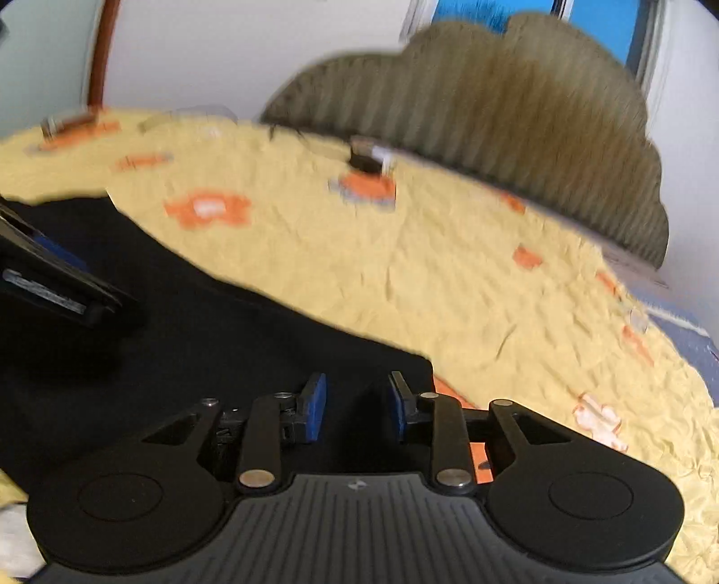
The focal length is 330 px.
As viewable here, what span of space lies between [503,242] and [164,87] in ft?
4.02

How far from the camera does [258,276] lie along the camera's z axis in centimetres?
28.2

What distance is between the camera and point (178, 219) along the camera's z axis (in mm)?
321

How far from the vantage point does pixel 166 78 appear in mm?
857

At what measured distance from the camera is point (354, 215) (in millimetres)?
436

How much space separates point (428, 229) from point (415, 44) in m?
0.79

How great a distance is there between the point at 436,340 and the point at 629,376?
0.30 m

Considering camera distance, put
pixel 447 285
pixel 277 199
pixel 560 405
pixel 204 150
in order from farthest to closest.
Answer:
pixel 204 150 → pixel 277 199 → pixel 447 285 → pixel 560 405

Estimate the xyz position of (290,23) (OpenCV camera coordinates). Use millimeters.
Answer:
(-216, -910, 783)

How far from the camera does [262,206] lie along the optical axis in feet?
1.28

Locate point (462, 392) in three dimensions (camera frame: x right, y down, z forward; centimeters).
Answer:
(7.8, 6.6, 23.6)

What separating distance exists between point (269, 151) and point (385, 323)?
488 millimetres

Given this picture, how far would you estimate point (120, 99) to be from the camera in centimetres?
87.3

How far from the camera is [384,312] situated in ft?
0.95

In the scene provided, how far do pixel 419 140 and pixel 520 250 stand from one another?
25.69 inches

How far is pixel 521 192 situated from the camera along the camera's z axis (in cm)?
110.9

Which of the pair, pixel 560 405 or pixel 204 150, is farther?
pixel 204 150

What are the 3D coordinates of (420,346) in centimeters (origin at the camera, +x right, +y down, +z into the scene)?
(5.1, 3.3, 26.5)

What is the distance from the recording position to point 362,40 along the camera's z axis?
831 mm

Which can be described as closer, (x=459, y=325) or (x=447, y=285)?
(x=459, y=325)

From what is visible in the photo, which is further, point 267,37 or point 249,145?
point 267,37

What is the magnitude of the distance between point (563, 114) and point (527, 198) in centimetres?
37.3

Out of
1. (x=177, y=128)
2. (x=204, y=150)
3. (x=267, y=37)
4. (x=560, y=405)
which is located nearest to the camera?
(x=560, y=405)
